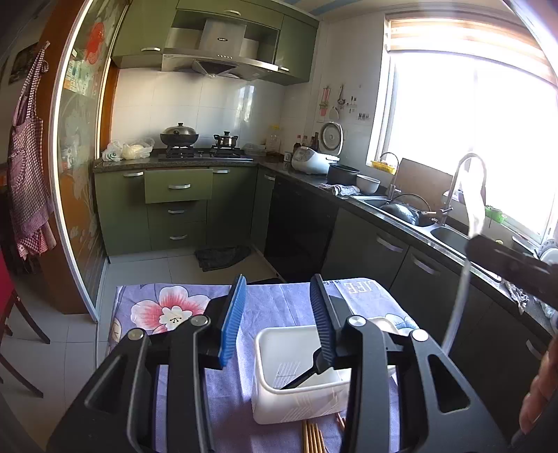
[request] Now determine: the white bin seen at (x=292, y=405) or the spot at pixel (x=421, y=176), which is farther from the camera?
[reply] The spot at pixel (x=421, y=176), I'd say.
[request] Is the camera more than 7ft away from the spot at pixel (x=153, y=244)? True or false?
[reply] false
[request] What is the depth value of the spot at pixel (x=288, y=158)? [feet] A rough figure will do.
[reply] 6ft or so.
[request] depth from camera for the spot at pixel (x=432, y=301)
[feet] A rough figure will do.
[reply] Maybe 2ft.
